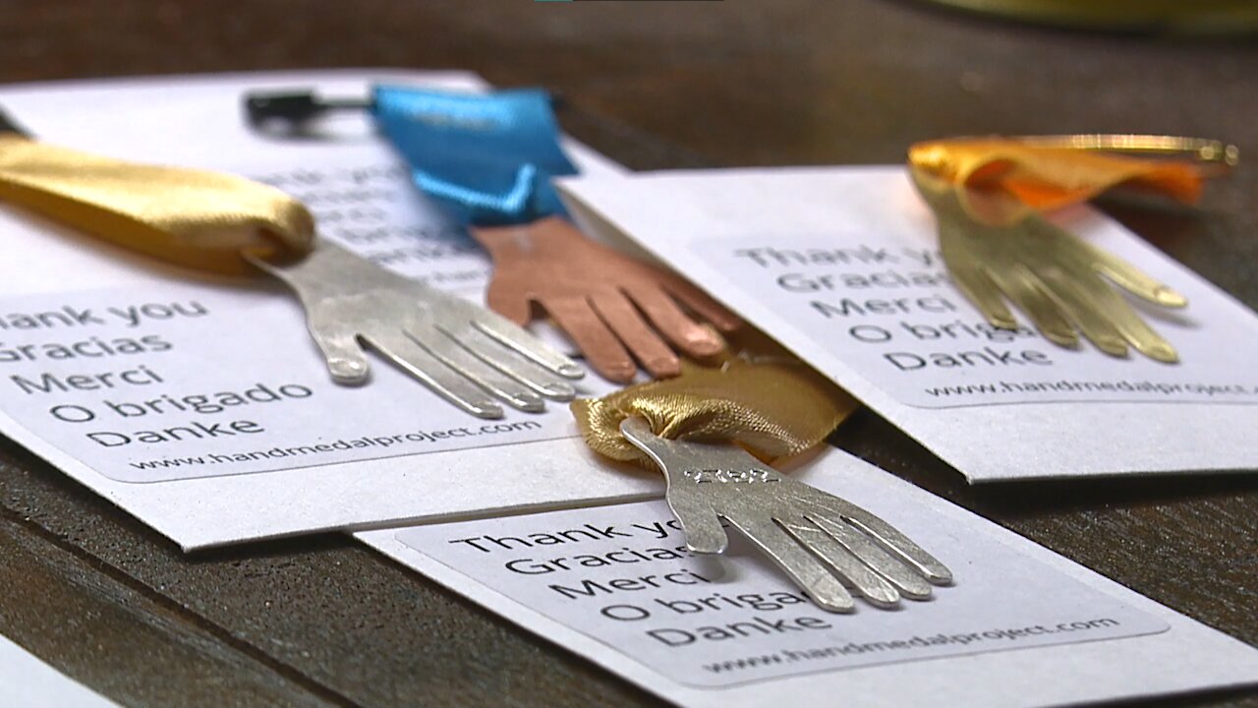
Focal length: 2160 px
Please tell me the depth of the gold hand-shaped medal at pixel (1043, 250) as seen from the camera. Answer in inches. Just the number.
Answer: 14
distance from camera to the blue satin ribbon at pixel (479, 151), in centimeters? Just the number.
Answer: 39
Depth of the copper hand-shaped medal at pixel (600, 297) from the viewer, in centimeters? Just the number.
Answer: 34
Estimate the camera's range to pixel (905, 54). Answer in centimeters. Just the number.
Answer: 48
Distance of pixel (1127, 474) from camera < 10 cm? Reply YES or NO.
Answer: NO
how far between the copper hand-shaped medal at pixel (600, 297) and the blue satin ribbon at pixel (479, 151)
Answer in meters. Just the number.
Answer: 0.06
